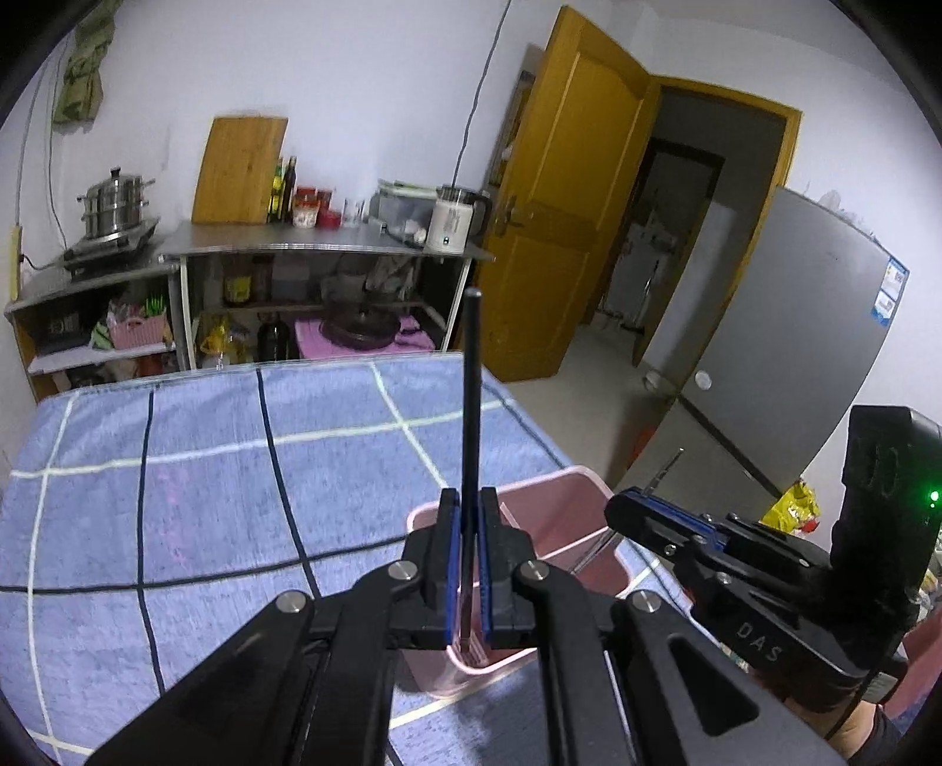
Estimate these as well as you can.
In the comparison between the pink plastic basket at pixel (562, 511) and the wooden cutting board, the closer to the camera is the pink plastic basket.
